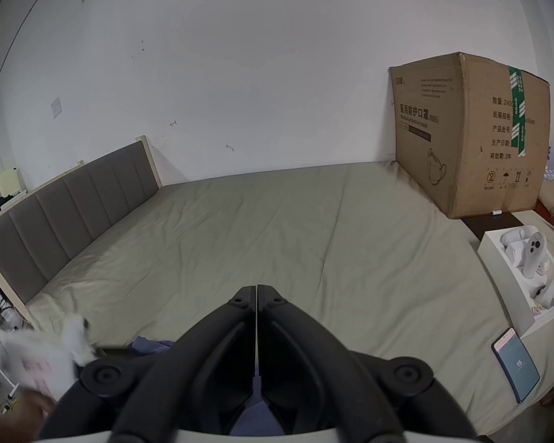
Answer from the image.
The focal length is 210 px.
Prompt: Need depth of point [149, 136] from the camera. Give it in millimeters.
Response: 1157 millimeters

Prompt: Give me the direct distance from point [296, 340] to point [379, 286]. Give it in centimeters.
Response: 42.5 centimeters

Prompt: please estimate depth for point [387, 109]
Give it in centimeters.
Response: 91.9 centimeters

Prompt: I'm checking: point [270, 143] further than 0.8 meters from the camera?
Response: yep

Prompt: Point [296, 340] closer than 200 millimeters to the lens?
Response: yep

